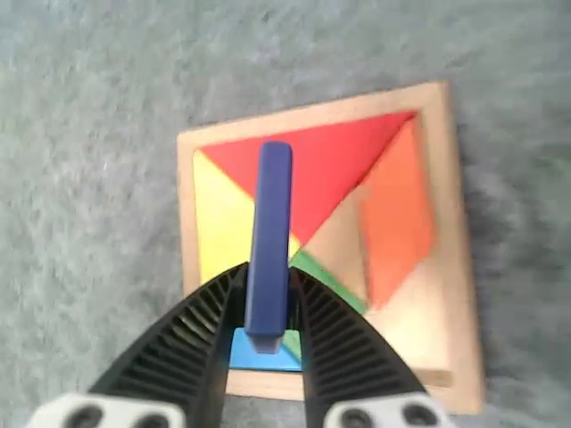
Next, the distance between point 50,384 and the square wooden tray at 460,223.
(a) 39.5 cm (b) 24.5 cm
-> (b) 24.5 cm
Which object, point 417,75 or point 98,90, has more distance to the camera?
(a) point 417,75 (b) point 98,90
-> (b) point 98,90
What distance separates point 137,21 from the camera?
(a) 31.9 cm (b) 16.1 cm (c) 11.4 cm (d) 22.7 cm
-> (d) 22.7 cm
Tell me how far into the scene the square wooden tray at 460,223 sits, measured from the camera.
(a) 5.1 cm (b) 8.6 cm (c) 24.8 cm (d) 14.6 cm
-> (d) 14.6 cm
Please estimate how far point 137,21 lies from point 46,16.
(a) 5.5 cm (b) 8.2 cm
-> (b) 8.2 cm
